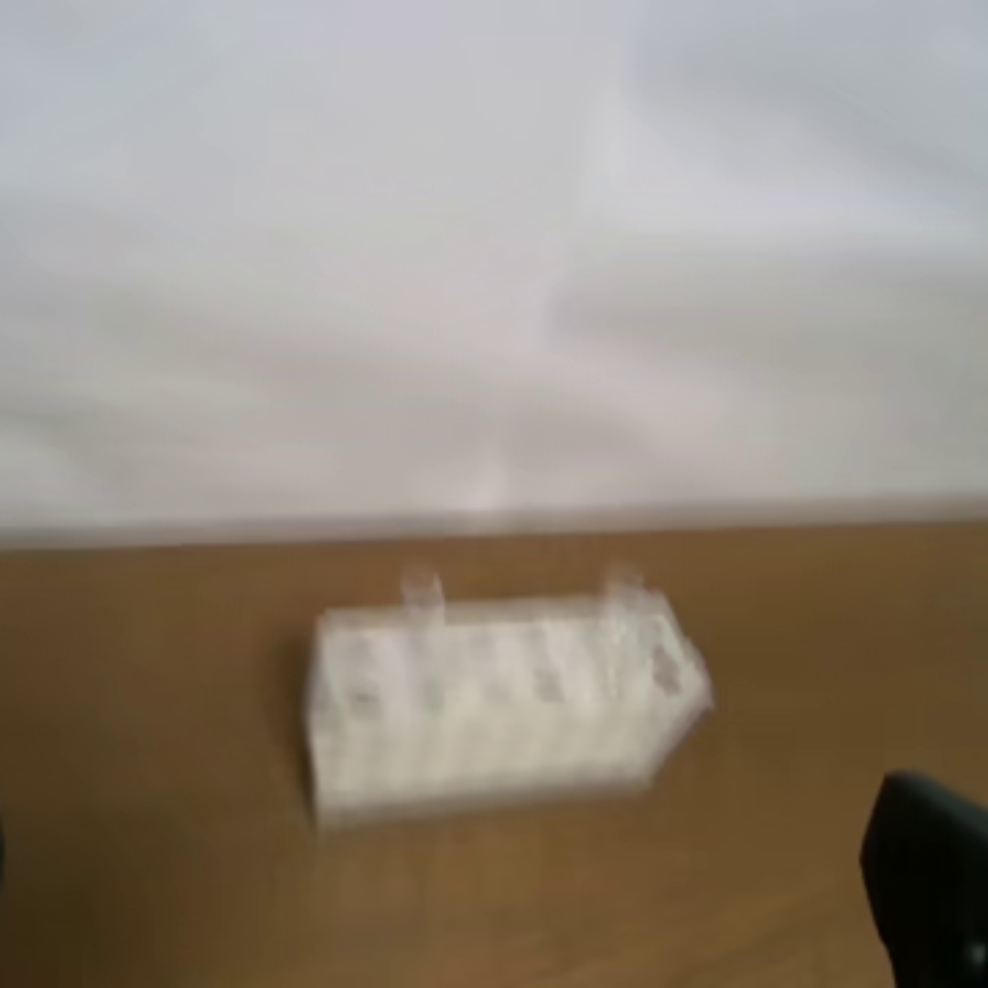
Relative to my fingers, the rack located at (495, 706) is on my right.
Moving straight along its axis, the tool tip reaches the level of the rack after 236 millimeters.
